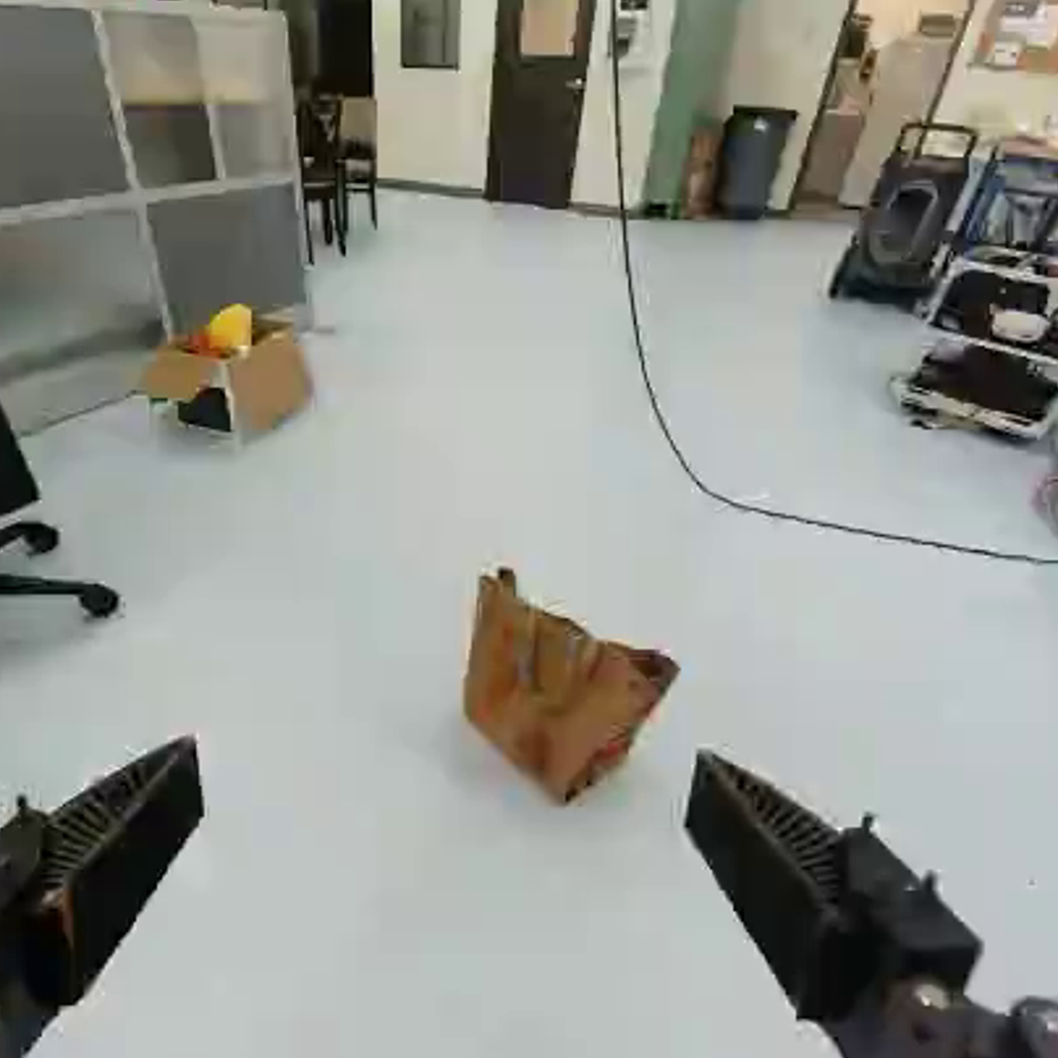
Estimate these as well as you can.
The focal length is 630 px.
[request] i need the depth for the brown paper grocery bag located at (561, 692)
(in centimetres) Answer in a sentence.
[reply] The camera sees the brown paper grocery bag located at (561, 692) at a depth of 105.3 cm.
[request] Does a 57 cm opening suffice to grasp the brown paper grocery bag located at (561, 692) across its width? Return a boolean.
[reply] true
